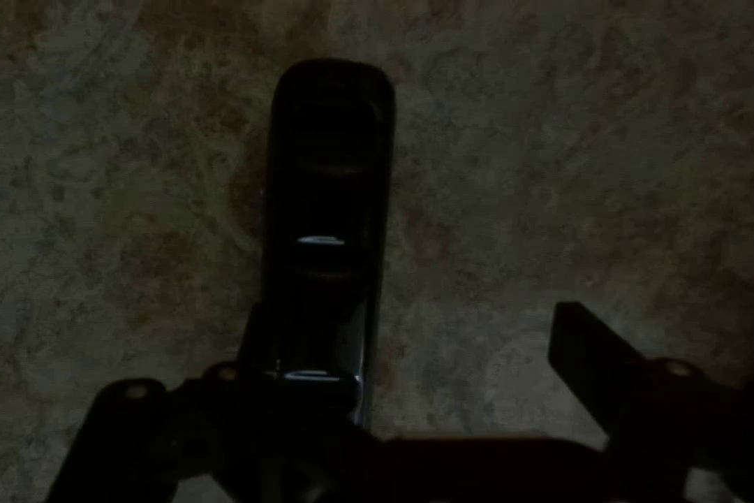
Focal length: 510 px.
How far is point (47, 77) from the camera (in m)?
0.193
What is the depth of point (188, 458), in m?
0.114
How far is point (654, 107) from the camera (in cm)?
20.1
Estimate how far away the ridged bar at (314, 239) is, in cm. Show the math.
True size ~ 4.2 cm
Endpoints: (262, 234), (383, 246)
Size in the image = sqrt((383 - 262)**2 + (246 - 234)**2) = 122 px
Depth = focal length * true size / size in the image = 510 * 4.2 / 122 = 17.6 cm
